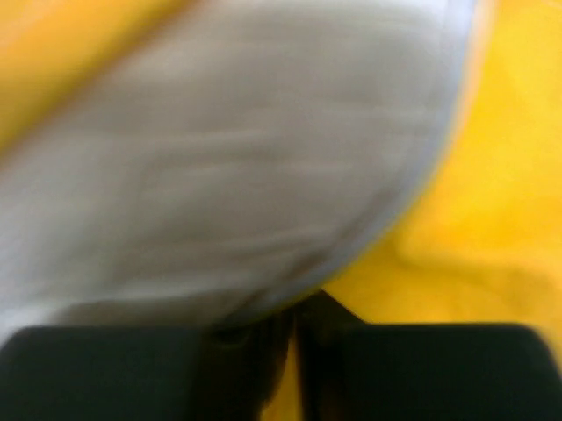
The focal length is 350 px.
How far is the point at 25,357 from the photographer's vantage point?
33mm

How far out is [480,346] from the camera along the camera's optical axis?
3.3 cm

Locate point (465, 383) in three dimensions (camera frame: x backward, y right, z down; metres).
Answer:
(-0.032, 0.017, 0.016)

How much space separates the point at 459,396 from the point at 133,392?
0.035m

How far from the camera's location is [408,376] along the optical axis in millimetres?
44

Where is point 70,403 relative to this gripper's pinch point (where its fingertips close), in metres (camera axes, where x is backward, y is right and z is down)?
(0.118, -0.017, -0.006)

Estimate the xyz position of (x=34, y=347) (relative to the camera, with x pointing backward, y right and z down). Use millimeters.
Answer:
(-33, -24, 13)

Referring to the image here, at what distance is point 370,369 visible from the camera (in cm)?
4.5

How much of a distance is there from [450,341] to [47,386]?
38 millimetres

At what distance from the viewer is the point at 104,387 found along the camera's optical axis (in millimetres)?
35

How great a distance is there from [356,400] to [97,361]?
32 millimetres

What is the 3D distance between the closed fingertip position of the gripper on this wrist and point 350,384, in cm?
10.3

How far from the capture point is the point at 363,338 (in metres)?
0.048

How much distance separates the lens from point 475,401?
0.031 m

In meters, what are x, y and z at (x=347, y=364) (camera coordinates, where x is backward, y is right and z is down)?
(-0.049, 0.009, 0.022)

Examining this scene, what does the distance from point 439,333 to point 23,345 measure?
0.140 feet

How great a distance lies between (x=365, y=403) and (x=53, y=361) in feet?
0.119

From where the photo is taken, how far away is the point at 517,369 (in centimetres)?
3.1

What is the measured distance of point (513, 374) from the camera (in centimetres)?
3.1
